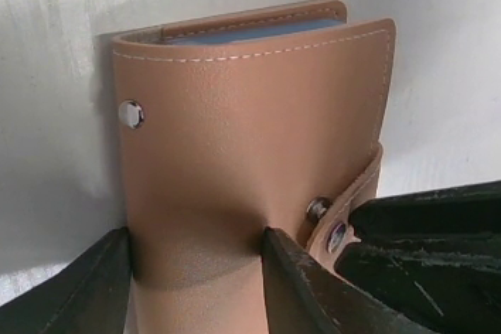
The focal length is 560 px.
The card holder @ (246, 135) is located 3 centimeters from the end effector's fingertips.
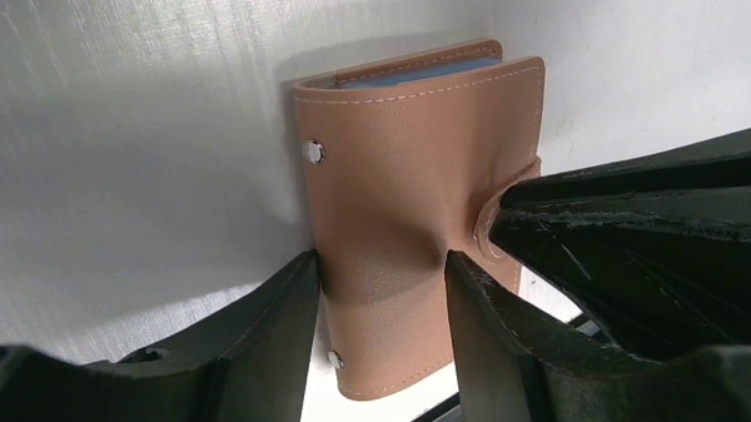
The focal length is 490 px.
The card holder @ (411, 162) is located 3 centimeters from the end effector's fingertips.
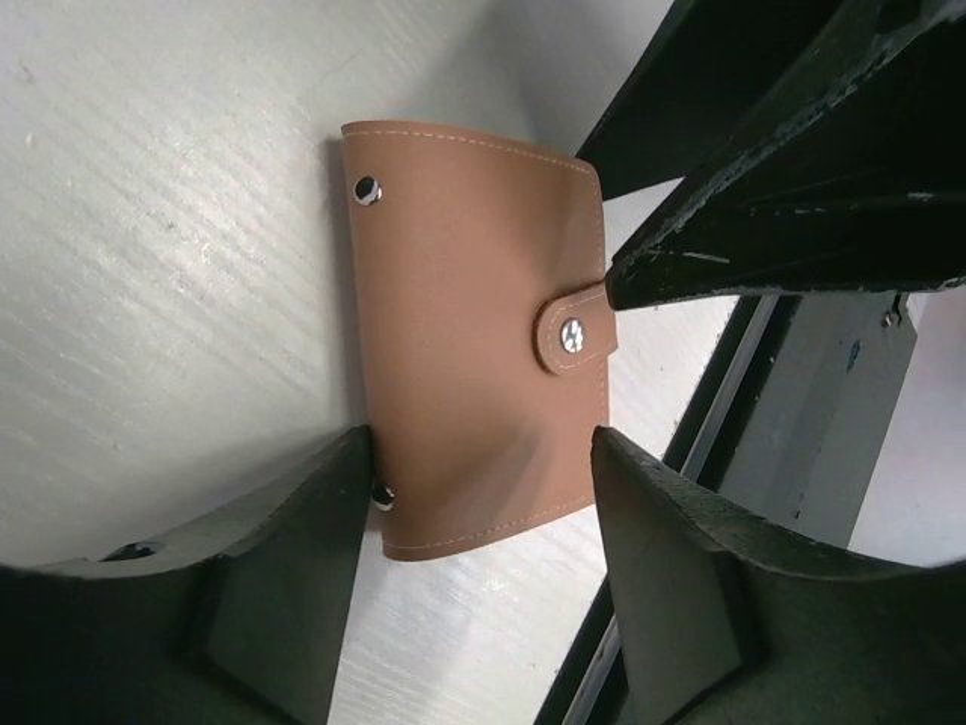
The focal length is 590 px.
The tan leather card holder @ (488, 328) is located 3 centimeters from the end effector's fingertips.
